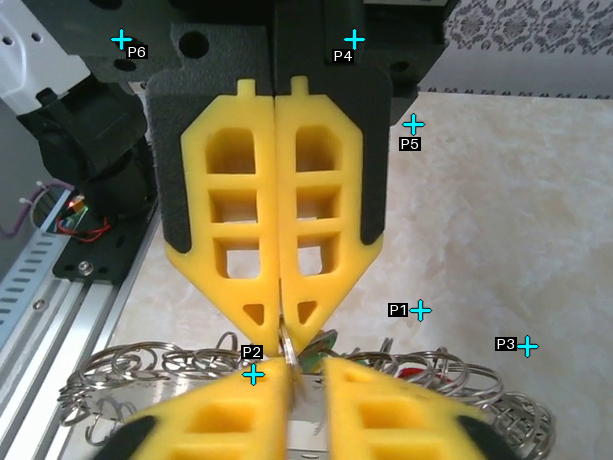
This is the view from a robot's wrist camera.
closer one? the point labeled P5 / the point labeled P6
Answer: the point labeled P6
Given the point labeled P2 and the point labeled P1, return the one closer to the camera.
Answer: the point labeled P2
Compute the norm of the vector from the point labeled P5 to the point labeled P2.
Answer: approx. 0.487m
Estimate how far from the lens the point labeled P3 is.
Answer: approx. 0.320m
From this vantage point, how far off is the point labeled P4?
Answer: approx. 0.080m
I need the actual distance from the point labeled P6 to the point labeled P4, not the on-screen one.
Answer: approx. 0.057m
